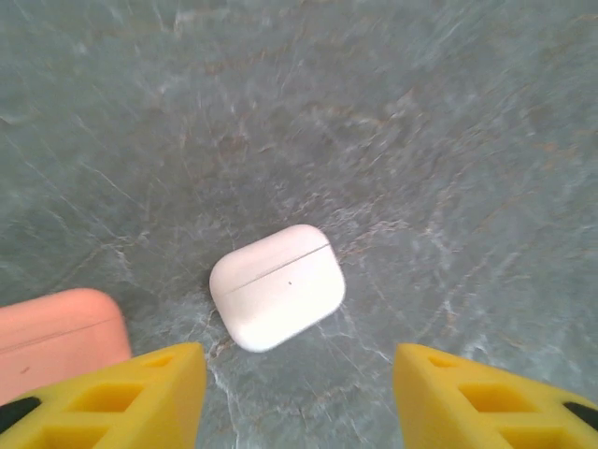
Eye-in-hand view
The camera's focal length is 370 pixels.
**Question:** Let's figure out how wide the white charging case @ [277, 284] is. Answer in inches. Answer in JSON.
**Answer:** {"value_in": 2.3}

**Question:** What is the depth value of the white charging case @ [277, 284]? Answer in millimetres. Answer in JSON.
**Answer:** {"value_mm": 156}

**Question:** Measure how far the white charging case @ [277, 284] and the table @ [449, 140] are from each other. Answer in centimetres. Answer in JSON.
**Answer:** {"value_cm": 16.7}

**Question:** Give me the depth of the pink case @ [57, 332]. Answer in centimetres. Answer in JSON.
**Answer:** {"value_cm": 12.3}

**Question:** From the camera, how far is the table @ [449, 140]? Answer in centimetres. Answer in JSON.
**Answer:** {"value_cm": 24.8}

